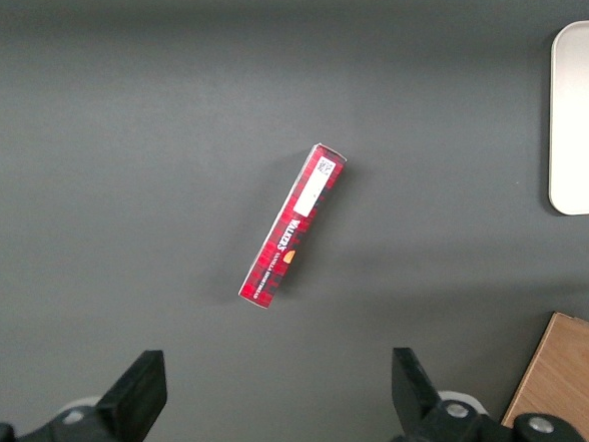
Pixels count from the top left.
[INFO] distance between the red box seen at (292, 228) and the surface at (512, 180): 33 cm
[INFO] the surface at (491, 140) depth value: 54 cm
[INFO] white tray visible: yes
